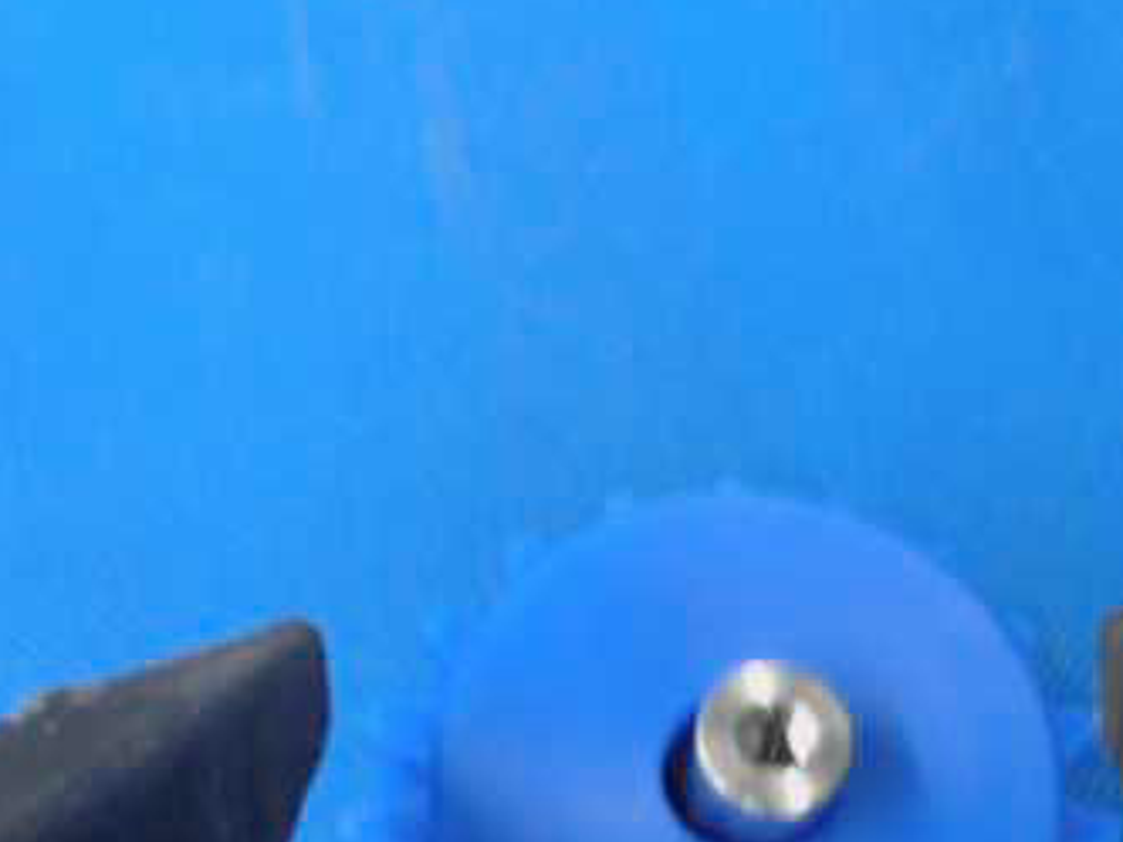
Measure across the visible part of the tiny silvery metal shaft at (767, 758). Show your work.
Physical size ≈ 1.1 cm
Edge pixels: (698, 723), (837, 793)
Apparent size = √((837 - 698)² + (793 - 723)²) = 156 px
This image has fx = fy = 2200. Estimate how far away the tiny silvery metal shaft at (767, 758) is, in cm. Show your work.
Depth = focal length × physical size / apparent size = 2200 × 1.1 / 156 = 15.5 cm
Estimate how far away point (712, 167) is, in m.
0.24
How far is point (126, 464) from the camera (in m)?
0.22
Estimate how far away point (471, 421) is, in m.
0.23
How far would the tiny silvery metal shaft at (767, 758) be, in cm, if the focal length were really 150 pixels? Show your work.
Depth = focal length × physical size / apparent size = 150 × 1.1 / 156 = 1.1 cm
